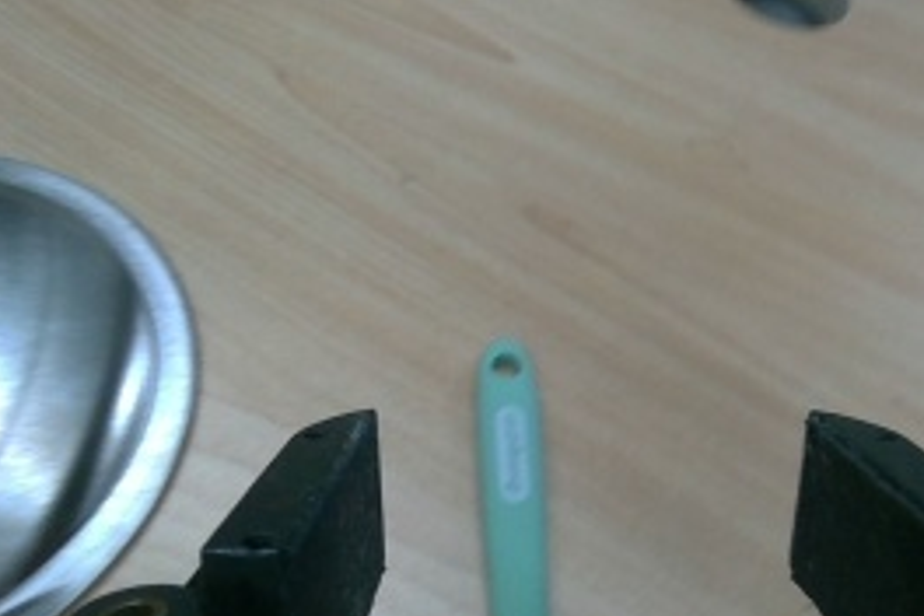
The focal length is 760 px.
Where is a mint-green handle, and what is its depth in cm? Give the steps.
Location: (519, 575)
Endpoints: (487, 589), (547, 586)
Apparent size = sqrt((547 - 487)**2 + (589 - 586)**2) = 60 px
True size ~ 1.3 cm
Depth = focal length * true size / apparent size = 760 * 1.3 / 60 = 16.5 cm
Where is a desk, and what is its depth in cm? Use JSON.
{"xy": [838, 208], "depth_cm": 23.9}
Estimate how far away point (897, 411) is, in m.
0.207
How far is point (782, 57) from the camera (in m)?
0.268
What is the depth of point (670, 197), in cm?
23.1
